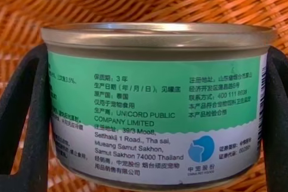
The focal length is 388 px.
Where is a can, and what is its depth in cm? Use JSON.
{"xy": [155, 105], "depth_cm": 9.2}
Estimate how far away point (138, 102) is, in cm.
9.2
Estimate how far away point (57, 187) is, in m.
0.22
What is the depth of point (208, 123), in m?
0.09
